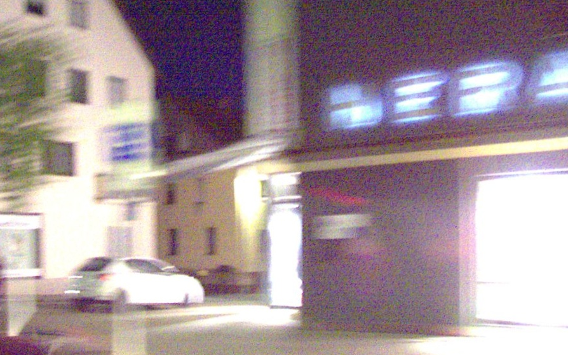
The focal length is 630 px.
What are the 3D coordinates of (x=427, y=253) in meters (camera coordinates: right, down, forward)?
(2.29, 1.24, 10.95)

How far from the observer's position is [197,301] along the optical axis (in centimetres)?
1739

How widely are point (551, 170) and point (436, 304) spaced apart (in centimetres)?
257

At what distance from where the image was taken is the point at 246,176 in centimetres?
1604

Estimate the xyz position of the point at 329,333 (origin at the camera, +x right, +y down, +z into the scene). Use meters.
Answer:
(0.79, 2.66, 11.23)

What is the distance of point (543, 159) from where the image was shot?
1043 cm

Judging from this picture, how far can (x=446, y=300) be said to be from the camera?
1078cm

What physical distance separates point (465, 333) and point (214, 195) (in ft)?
79.7

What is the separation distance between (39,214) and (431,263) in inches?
648

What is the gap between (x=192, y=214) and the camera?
34657mm

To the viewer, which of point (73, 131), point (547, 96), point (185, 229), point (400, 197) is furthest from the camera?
point (185, 229)

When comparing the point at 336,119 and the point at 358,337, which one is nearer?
the point at 358,337

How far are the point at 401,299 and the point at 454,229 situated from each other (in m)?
1.38

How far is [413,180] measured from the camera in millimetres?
11134

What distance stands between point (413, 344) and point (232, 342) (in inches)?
108

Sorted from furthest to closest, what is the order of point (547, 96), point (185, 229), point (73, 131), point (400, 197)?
1. point (185, 229)
2. point (400, 197)
3. point (547, 96)
4. point (73, 131)

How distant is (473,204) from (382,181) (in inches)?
57.1

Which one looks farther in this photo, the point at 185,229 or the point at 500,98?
the point at 185,229

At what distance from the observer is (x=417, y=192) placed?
11.1 m

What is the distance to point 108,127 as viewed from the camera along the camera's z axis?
6853 mm

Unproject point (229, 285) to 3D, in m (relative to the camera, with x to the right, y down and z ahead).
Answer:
(-2.83, 5.48, 32.88)

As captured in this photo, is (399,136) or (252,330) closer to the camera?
(399,136)

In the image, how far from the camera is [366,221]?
11.3 m
